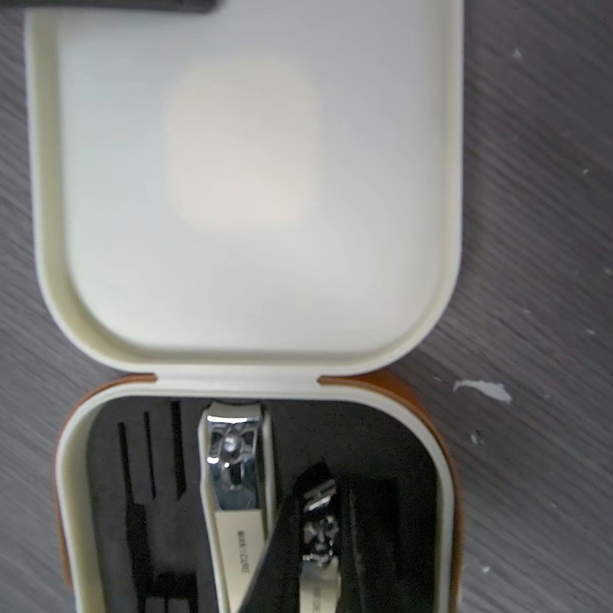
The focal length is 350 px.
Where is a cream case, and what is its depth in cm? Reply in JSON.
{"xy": [246, 138], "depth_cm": 8.9}
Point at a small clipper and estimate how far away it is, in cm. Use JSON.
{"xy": [236, 423], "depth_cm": 9.4}
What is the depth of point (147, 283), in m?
0.10
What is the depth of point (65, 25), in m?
0.09
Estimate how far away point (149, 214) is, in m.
0.09
